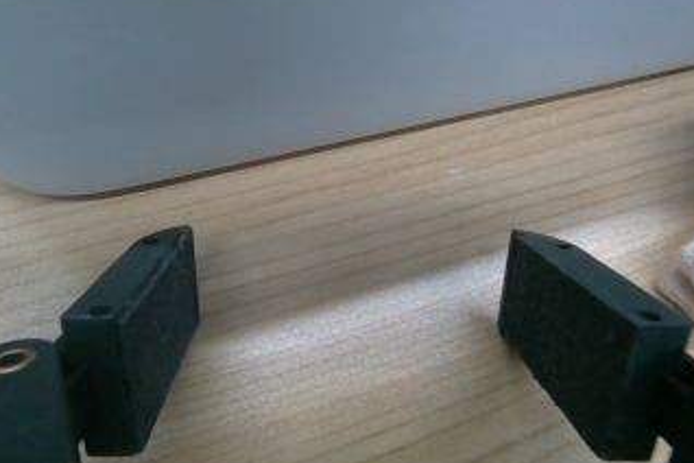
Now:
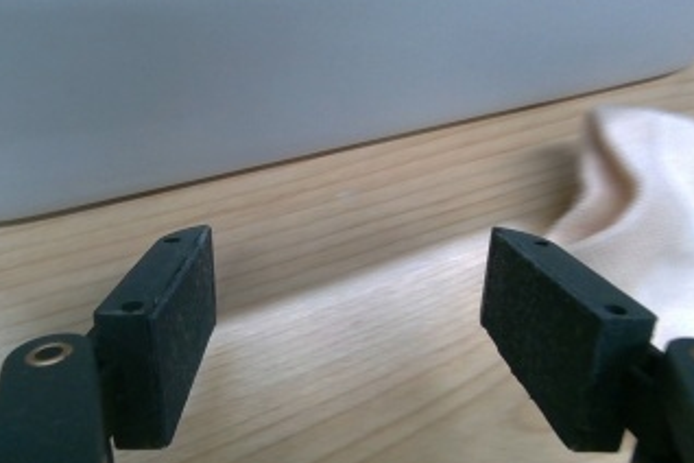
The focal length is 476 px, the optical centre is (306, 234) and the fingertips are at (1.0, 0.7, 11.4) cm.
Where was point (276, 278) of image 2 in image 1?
[383, 263]
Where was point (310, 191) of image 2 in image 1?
[418, 166]
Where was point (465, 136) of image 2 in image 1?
[597, 106]
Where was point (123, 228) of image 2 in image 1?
[212, 204]
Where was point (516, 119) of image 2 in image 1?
[658, 85]
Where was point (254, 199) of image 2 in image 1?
[355, 175]
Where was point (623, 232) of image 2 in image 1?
out of view
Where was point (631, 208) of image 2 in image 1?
out of view
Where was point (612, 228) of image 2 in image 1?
out of view
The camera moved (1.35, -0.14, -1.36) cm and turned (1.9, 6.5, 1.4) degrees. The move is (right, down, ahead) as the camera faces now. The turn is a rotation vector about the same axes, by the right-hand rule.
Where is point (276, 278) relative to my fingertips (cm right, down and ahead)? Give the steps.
Same point in image 1: (383, 263)
Lens distortion: small
Without the rotation = (383, 263) rotated by (-1.9, -6.5, -1.4) degrees = (329, 277)
Parallax in x = 329 - 276 = 53 px
Pixels from centre = 329 - 306 = 23 px
Depth = (focal length · move right - pixels from centre · move ahead) / parallax = (476 · 1.35 - 23 · (-1.36)) / 53 = (642.6 - (-31.28)) / 53 = 673.88 / 53 = 12.7 cm
Right of the camera = (x - centre x) · depth / focal length = (276 - 306) · 12.7 / 476 = -0.8 cm
Down from the camera = (y - centre y) · depth / focal length = (278 - 234) · 12.7 / 476 = 1.2 cm
From the fingertips = (right, down, depth) - fingertips = (-0.8, 1.2, 12.7) - (1.0, 0.7, 11.4) = (-1.8, 0.5, 1.3) cm
Between the fingers? maybe
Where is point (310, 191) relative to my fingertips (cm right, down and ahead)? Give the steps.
Same point in image 1: (418, 166)
Lens distortion: small
Without the rotation = (418, 166) rotated by (-1.9, -6.5, -1.4) degrees = (360, 181)
Parallax in x = 360 - 310 = 50 px
Pixels from centre = 360 - 306 = 54 px
Depth = (focal length · move right - pixels from centre · move ahead) / parallax = (476 · 1.35 - 54 · (-1.36)) / 50 = (642.6 - (-73.44)) / 50 = 716.04 / 50 = 14.3 cm
Right of the camera = (x - centre x) · depth / focal length = (310 - 306) · 14.3 / 476 = 0.1 cm
Down from the camera = (y - centre y) · depth / focal length = (191 - 234) · 14.3 / 476 = -1.3 cm
From the fingertips = (right, down, depth) - fingertips = (0.1, -1.3, 14.3) - (1.0, 0.7, 11.4) = (-0.9, -2.0, 2.9) cm
Between the fingers? no
